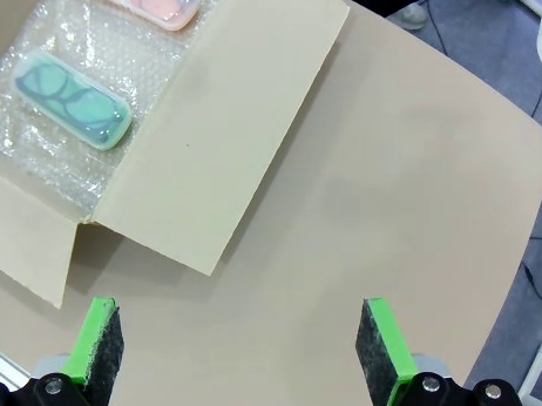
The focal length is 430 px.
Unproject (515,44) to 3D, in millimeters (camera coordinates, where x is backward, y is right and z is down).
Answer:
(-1532, 1064, -681)

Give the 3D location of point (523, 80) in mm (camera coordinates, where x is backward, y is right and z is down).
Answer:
(-1522, 1074, -514)

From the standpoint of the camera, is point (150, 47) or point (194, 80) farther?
point (150, 47)

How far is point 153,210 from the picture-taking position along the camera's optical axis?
1.240ft

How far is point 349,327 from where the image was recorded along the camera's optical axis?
463 millimetres

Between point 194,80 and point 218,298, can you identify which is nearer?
point 194,80

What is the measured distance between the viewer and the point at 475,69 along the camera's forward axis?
150.1cm

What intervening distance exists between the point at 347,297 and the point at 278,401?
0.14m

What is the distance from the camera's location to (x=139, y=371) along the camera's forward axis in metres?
0.44

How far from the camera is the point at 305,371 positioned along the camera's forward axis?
45.5 cm

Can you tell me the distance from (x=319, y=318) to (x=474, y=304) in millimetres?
201

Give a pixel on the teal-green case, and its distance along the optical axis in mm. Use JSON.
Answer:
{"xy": [73, 100], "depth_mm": 426}

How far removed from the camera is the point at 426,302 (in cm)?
47.4

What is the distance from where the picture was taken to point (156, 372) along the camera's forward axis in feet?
1.44

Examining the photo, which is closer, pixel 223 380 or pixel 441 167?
pixel 223 380

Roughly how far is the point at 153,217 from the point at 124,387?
215 mm

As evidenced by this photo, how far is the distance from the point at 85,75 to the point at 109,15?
3.24 inches

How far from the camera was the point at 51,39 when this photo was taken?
1.457 feet
